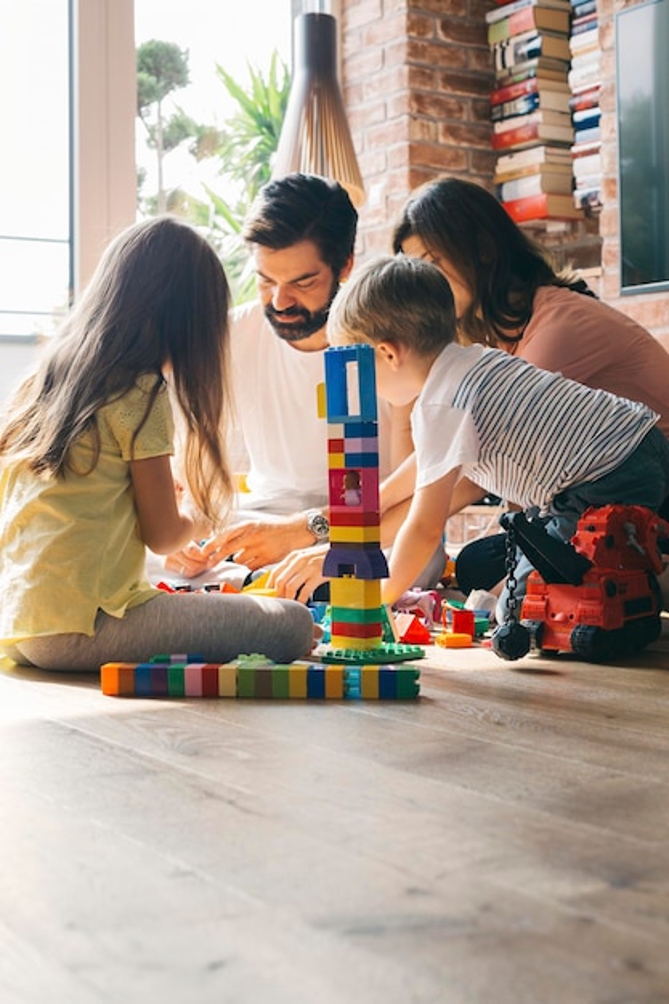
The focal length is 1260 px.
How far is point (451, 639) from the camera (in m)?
2.230
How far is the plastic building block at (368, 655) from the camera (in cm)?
191.8
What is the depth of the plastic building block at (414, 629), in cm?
227.7
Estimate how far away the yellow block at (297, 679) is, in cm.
170.7
